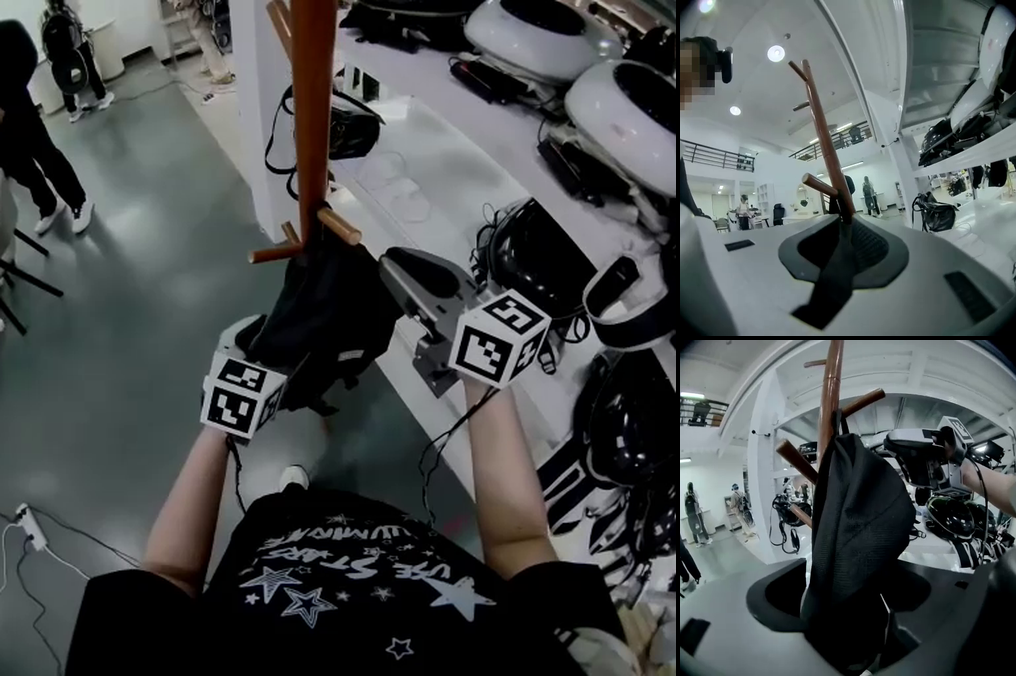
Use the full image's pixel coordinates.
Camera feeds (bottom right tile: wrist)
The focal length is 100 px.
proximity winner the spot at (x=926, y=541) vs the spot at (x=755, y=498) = spot at (x=926, y=541)
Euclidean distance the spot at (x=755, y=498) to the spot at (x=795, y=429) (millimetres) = 694
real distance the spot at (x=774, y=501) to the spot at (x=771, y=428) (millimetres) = 616
